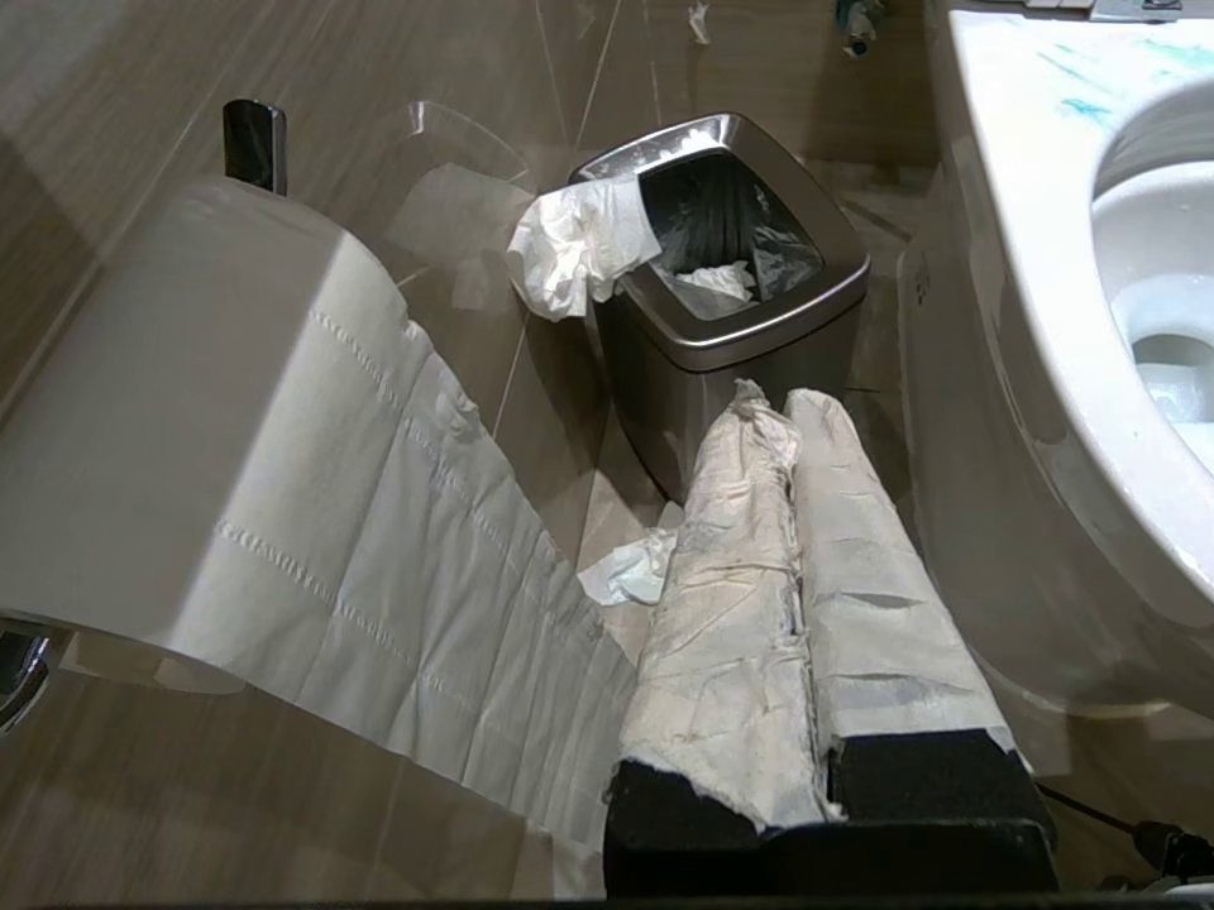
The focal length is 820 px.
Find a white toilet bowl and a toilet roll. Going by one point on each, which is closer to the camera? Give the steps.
White toilet bowl: at (1207, 267), depth ≈ 60.9 cm
Toilet roll: at (239, 507), depth ≈ 16.1 cm
Depths: 16.1 < 60.9
Closer: toilet roll
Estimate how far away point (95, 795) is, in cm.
24.1
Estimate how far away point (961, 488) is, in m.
0.767
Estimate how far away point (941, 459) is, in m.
0.813
